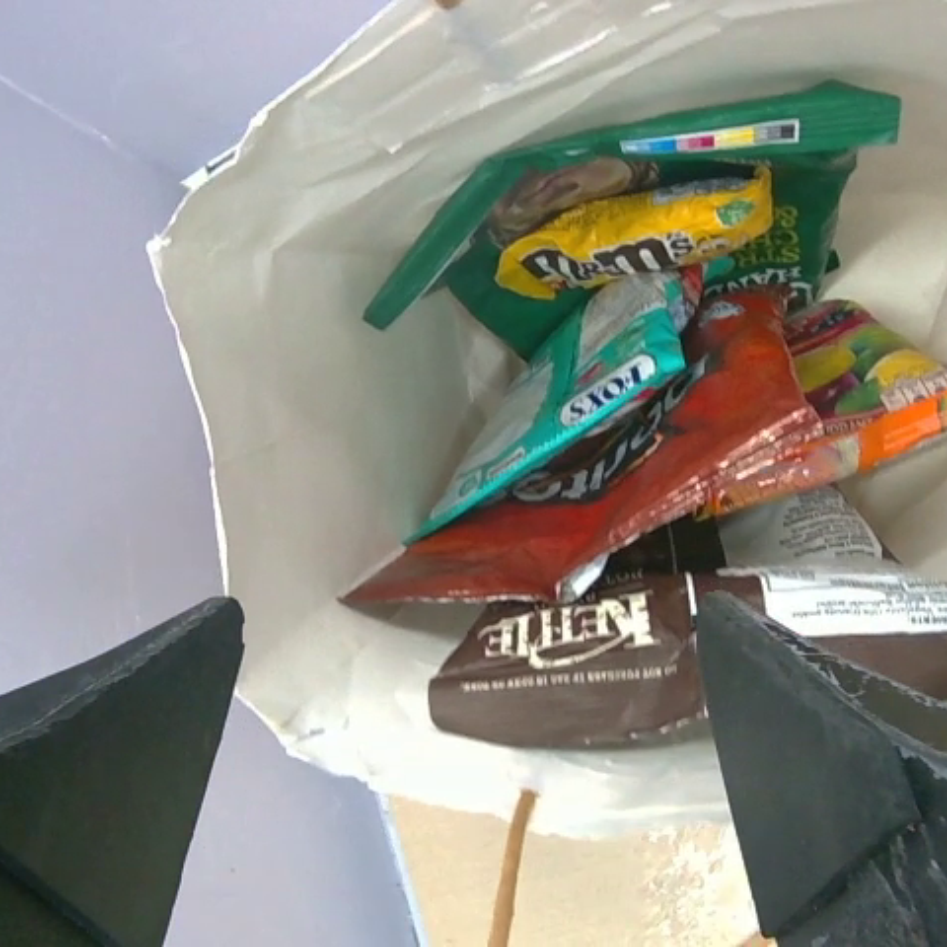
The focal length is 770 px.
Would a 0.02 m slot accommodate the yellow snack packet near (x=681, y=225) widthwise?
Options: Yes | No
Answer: No
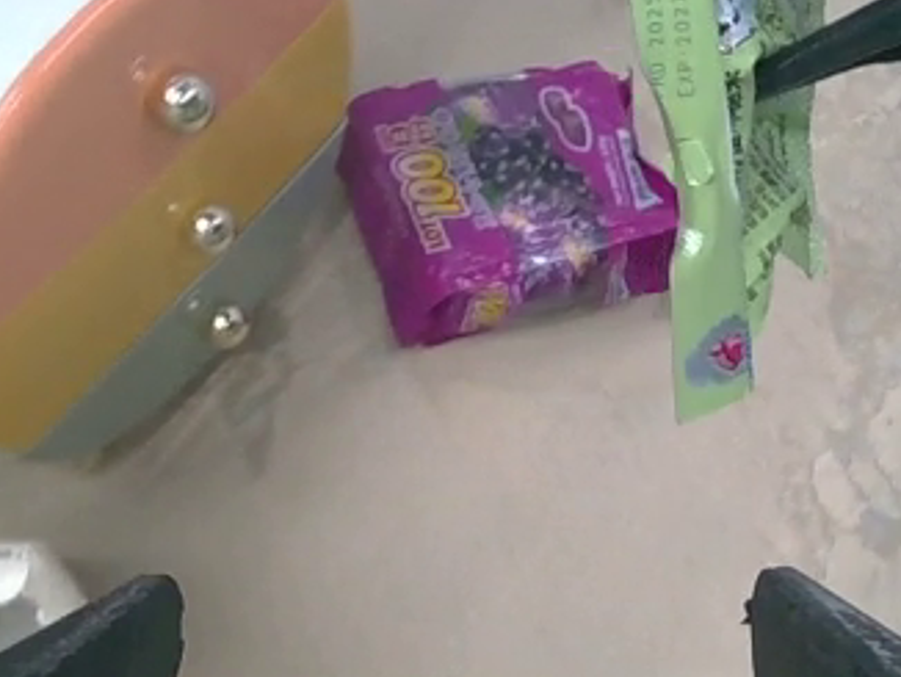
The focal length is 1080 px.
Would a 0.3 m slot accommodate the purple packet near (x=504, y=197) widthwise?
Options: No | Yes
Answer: Yes
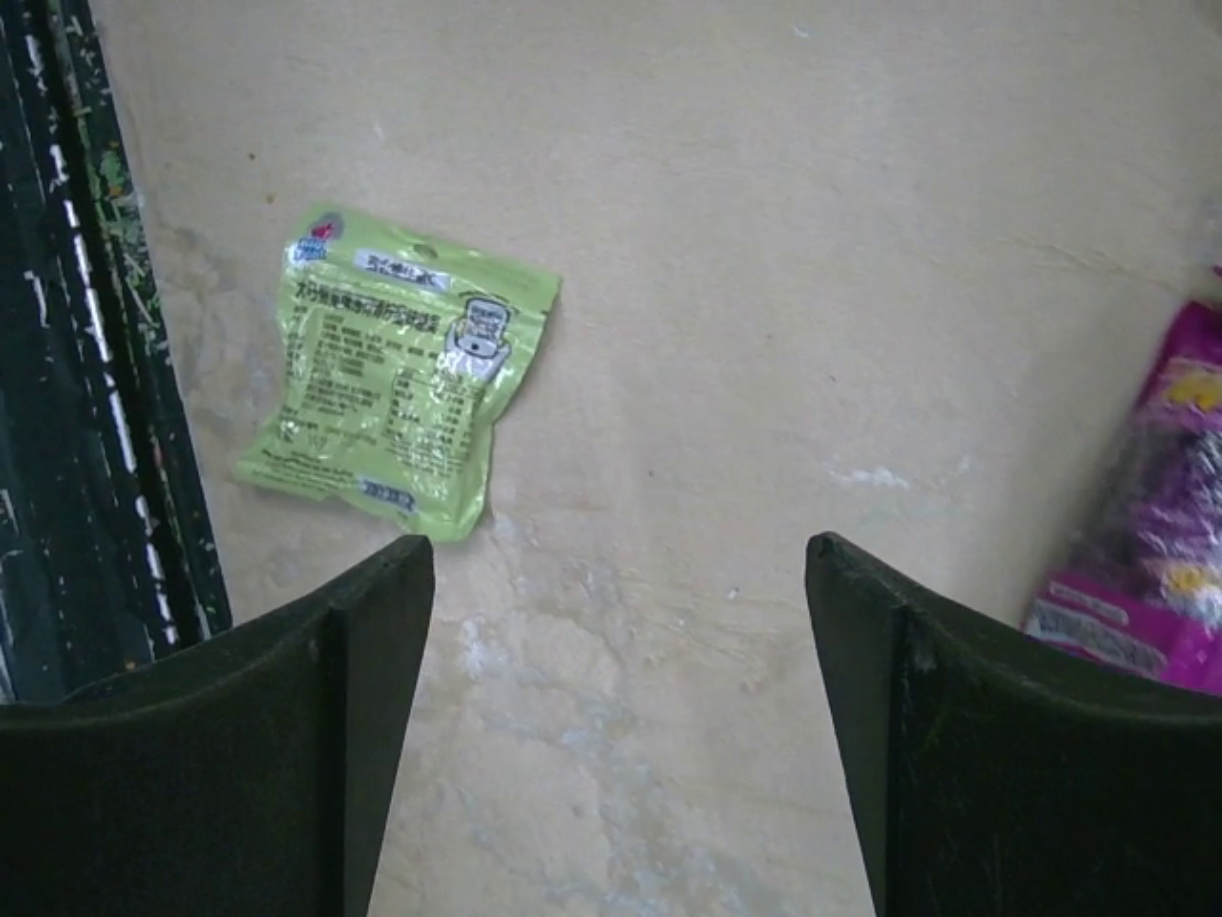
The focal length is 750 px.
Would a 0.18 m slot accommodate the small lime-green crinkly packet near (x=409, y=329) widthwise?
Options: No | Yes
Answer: Yes
